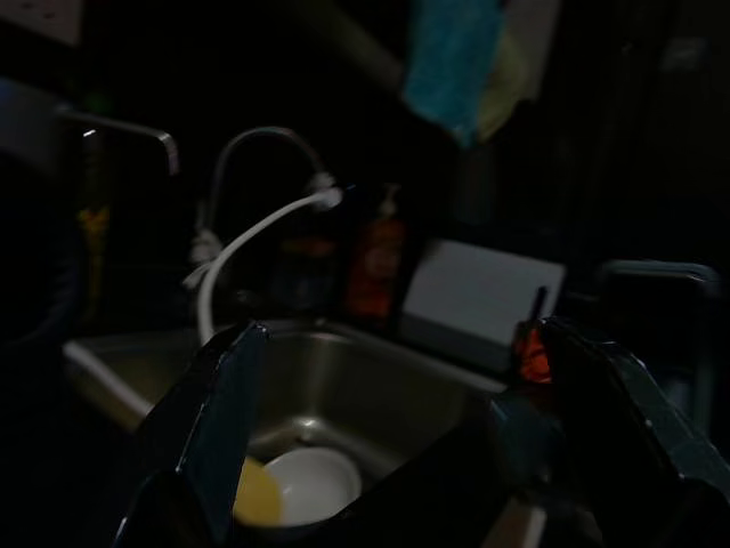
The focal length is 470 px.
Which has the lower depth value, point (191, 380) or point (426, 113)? point (191, 380)
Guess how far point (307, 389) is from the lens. 80.8 centimetres
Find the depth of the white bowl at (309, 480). 63.0 centimetres
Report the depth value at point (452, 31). 57.2 centimetres
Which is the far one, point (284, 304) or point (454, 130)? point (284, 304)
